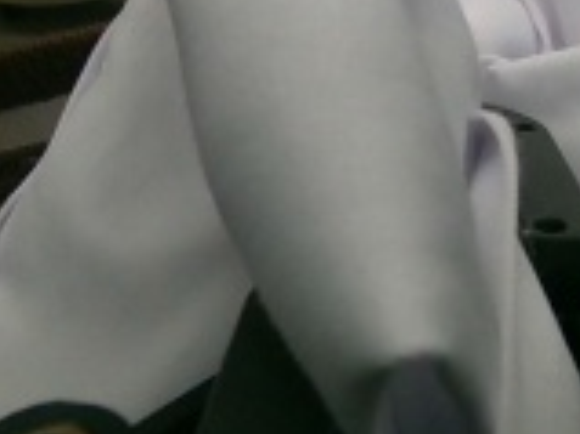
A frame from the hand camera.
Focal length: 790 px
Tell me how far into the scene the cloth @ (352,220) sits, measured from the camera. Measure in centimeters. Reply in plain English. Measured from the camera, the cloth @ (352,220) is 6.3 centimeters away.
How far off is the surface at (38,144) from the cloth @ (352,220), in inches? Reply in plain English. The straight-line distance between the cloth @ (352,220) and the surface at (38,144) is 12.4 inches.
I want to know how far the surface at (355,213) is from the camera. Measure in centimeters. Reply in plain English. Looking through the camera, the surface at (355,213) is about 6.4 centimeters away.
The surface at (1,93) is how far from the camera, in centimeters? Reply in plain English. Looking through the camera, the surface at (1,93) is about 33.5 centimeters away.
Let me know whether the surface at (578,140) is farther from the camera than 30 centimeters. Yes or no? No
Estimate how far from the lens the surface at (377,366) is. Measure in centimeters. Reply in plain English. Along the camera's viewing axis, the surface at (377,366) is 6.0 centimeters out.
